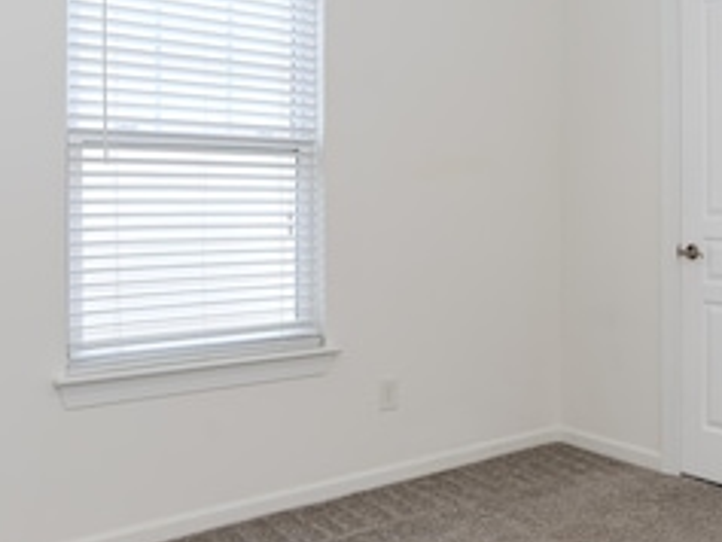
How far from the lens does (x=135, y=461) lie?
133 inches

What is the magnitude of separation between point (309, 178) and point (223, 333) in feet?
2.20

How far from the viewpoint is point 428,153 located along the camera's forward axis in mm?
3891

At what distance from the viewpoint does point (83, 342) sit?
3281mm

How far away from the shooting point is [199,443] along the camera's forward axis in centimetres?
348

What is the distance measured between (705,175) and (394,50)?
140 cm

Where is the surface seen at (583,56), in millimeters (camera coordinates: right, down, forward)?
(1051, -1015, 4115)

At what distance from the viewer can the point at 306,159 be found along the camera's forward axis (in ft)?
12.0

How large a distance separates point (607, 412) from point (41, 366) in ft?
7.61

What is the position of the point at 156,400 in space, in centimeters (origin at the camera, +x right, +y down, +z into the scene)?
(-66, 43, 339)

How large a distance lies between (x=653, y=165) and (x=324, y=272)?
1.47 meters

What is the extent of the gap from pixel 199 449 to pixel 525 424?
1.54 metres

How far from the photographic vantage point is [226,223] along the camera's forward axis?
3514 mm

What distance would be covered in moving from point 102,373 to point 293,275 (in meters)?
0.78

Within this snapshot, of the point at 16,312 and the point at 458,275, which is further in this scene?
the point at 458,275

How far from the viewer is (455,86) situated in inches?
155

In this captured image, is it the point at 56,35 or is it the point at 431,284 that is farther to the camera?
the point at 431,284

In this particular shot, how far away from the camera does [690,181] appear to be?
3.61 meters

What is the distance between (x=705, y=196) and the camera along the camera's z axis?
11.6 feet

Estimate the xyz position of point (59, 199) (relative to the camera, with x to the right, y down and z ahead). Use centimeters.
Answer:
(-92, -24, 317)

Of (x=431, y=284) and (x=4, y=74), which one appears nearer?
(x=4, y=74)
